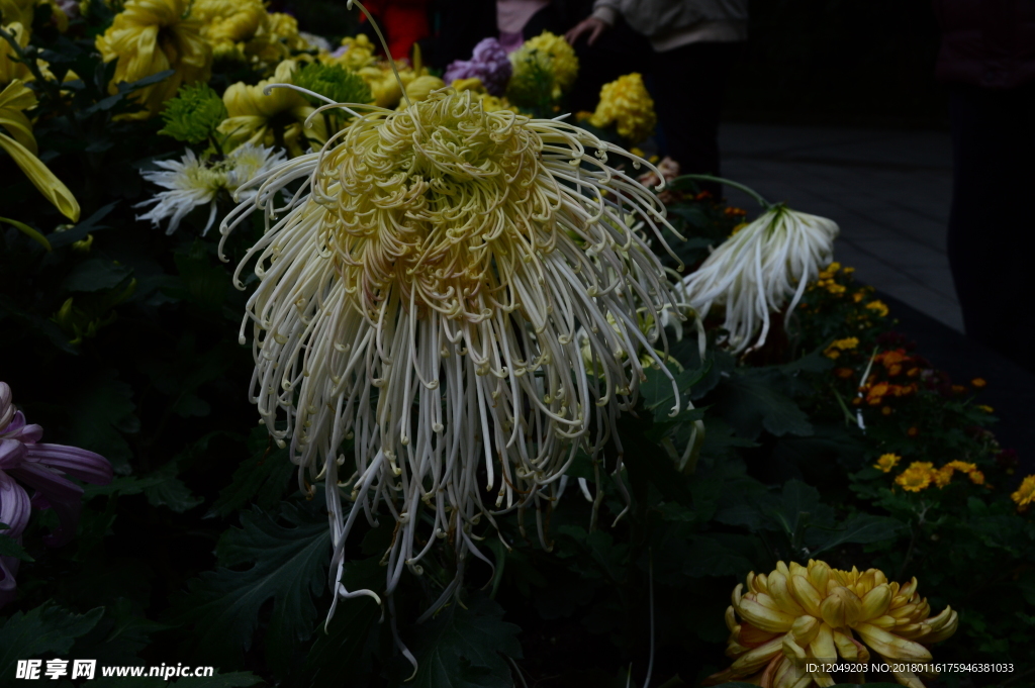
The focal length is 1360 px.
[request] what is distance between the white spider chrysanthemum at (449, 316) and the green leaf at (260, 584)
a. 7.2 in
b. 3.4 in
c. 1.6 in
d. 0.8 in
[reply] a
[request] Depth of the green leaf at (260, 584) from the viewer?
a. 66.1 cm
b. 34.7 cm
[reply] a
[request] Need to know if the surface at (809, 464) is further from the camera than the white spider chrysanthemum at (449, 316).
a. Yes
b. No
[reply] a
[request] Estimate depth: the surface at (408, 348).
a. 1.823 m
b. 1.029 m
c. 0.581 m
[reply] c
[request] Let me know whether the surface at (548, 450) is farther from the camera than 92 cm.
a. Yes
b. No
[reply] b
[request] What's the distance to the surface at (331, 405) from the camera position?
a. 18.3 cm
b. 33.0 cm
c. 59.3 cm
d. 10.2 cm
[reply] c
